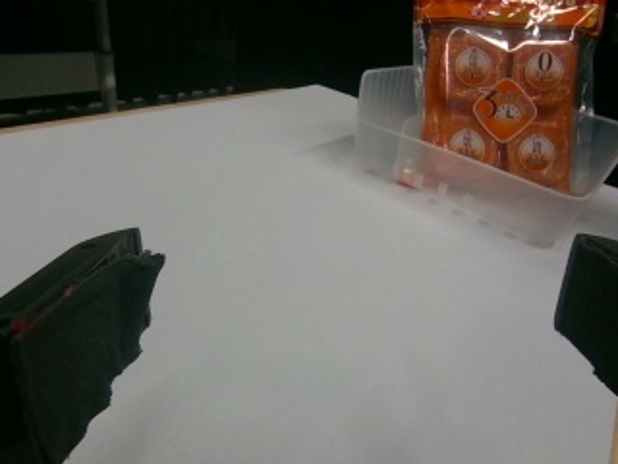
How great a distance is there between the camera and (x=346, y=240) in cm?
32.5

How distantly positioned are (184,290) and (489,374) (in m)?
0.18

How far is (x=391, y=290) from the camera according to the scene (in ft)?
0.92

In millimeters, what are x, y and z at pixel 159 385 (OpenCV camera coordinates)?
(-70, 72, 195)

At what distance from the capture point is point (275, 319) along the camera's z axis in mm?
242

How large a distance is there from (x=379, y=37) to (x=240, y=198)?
3.336 feet

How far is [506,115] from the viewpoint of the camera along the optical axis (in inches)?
15.17

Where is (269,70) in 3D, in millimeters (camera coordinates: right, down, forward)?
(-141, -576, 1498)

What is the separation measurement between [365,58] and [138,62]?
5.145 ft

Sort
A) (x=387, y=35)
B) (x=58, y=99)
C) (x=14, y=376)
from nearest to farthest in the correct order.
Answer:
(x=14, y=376) < (x=387, y=35) < (x=58, y=99)

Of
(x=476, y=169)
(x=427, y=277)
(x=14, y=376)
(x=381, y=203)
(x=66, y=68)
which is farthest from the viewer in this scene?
(x=66, y=68)

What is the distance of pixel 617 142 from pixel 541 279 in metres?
0.17

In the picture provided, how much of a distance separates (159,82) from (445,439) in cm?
259.3

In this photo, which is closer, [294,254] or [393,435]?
[393,435]

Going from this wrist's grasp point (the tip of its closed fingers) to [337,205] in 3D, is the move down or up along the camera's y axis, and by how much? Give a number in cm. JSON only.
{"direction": "up", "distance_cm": 2.5}

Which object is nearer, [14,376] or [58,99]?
[14,376]

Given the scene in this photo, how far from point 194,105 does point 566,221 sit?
444 millimetres

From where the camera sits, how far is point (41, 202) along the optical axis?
30.7 cm

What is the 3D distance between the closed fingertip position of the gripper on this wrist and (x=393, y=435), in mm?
124

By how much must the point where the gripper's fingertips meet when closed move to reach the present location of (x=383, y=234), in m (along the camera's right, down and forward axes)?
(0.049, 0.000, 0.229)

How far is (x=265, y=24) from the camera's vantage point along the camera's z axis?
1454 mm

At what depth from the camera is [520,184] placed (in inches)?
13.38

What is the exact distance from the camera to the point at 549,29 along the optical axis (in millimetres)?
354

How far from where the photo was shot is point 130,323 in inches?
3.17

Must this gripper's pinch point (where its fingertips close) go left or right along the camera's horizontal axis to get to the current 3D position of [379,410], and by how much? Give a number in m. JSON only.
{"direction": "right", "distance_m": 0.023}

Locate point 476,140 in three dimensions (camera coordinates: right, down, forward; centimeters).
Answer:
(16.2, -8.9, 40.4)

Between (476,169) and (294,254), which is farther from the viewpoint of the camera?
(476,169)
